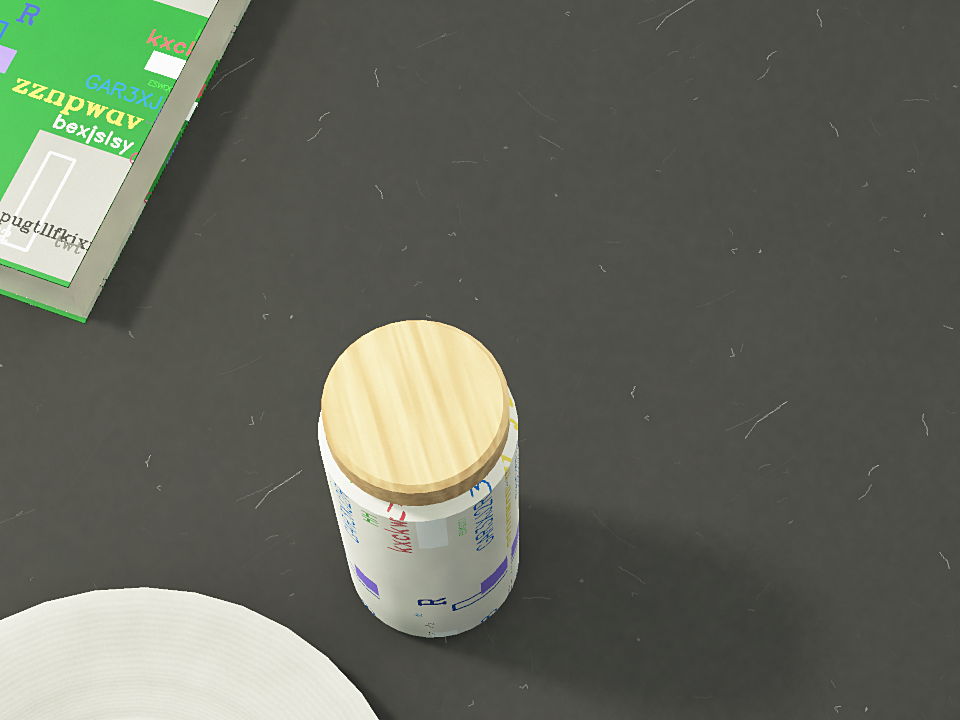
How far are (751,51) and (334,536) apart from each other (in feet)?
0.91

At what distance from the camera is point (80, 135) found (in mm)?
802

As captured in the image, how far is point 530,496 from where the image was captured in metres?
0.77

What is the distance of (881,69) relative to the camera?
0.85 meters

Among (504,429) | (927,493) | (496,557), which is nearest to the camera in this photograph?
(504,429)

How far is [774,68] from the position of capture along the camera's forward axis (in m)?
0.85

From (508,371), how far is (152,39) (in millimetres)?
202

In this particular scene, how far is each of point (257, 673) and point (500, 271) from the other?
192mm

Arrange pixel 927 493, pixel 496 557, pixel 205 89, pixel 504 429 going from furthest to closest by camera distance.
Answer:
pixel 205 89
pixel 927 493
pixel 496 557
pixel 504 429

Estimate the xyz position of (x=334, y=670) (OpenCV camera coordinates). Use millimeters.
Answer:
(-53, 113, 725)

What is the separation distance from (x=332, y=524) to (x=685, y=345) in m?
0.16

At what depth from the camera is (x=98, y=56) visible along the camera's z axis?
0.82 meters

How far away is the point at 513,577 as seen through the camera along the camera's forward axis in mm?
741

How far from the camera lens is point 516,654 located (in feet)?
2.44

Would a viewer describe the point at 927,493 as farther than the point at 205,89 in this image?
No

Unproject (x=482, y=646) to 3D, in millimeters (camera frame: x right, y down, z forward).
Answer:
(1, 107, 744)

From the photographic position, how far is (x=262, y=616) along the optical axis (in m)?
0.73

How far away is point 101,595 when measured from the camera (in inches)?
29.10

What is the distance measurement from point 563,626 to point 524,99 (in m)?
0.23

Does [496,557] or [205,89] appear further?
[205,89]

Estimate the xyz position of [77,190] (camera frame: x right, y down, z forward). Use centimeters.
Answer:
(-15.9, -6.7, 79.2)

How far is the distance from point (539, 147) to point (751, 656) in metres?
0.23
